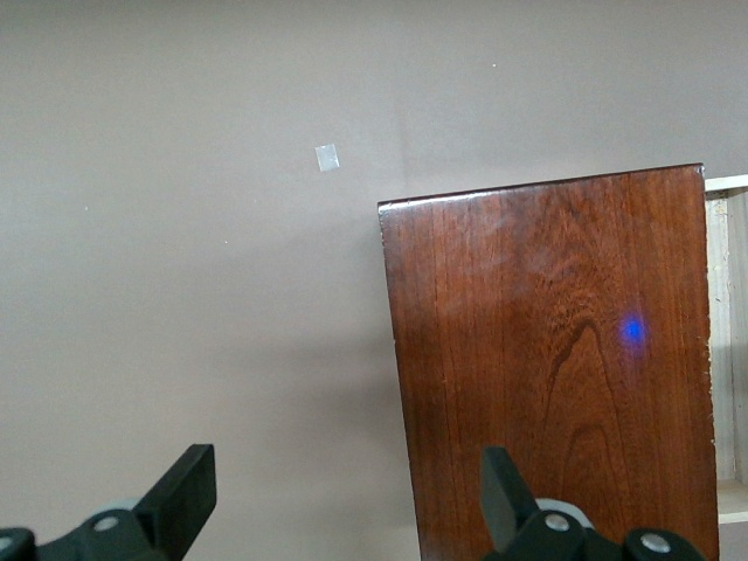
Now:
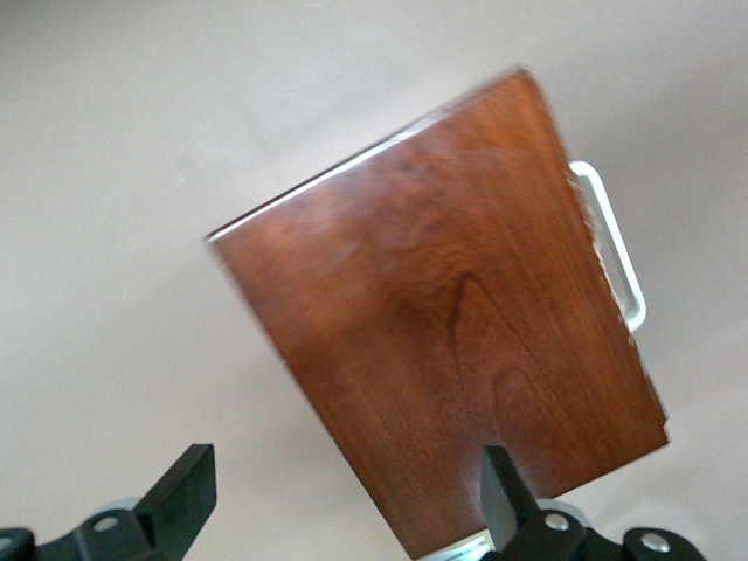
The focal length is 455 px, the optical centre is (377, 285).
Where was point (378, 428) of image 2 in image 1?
[452, 437]
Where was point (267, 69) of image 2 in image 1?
[434, 101]
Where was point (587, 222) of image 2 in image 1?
[710, 317]
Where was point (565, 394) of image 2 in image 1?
[635, 470]
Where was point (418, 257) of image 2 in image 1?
[552, 290]
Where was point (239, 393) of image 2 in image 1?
[285, 375]
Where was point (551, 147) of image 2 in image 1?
[699, 238]
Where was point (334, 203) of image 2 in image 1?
[499, 216]
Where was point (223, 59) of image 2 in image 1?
[402, 79]
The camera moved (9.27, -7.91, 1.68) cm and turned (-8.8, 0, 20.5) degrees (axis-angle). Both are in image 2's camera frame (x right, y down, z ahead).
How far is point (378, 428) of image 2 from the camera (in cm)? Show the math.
In image 1: (452, 437)
Lens distortion: small
Corrected for the turn = (452, 437) rotated by (8.8, 0, -20.5) degrees = (484, 330)
Shift in x = 484 - 378 = 106 px
Pixels from centre = 484 - 377 = 107 px
Depth = (focal length × move right - pixels from centre × move ahead) / shift = (455 × 9.27 - 107 × 1.68) / 106 = (4217.85 - 179.76) / 106 = 4038.09 / 106 = 38.1 cm
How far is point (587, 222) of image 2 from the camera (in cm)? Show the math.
In image 1: (710, 317)
Lens distortion: small
Corrected for the turn = (710, 317) rotated by (8.8, 0, -20.5) degrees = (694, 127)
Shift in x = 694 - 587 = 107 px
Pixels from centre = 694 - 377 = 317 px
Depth = (focal length × move right - pixels from centre × move ahead) / shift = (455 × 9.27 - 317 × 1.68) / 107 = (4217.85 - 532.56) / 107 = 3685.29 / 107 = 34.4 cm
